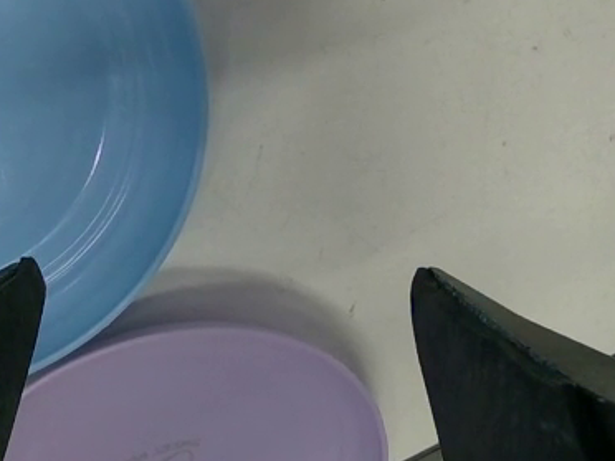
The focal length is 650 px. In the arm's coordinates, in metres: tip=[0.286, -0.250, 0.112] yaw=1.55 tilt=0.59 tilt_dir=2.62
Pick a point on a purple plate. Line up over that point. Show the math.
Purple plate: at (192, 460)
Where the gripper would land: (159, 167)
Offset right in the image: about 0.012 m
Offset up in the image: about -0.149 m
Image right, in the arm's axes = (cos(yaw), sin(yaw)) = (cos(1.55), sin(1.55)) = (0.021, 1.000)
Image up, in the arm's axes = (-sin(yaw), cos(yaw)) = (-1.000, 0.021)
Move = offset right * image right + offset up * image up = 0.012 * (0.021, 1.000) + (-0.149) * (-1.000, 0.021) = (0.149, 0.009) m
New position = tip + move = (0.286, -0.250) + (0.149, 0.009) = (0.435, -0.241) m
Length of the move = sqrt(0.149^2 + 0.009^2) = 0.149 m
Lined up already (within 0.02 m)? 0.149 >= 0.02, so no
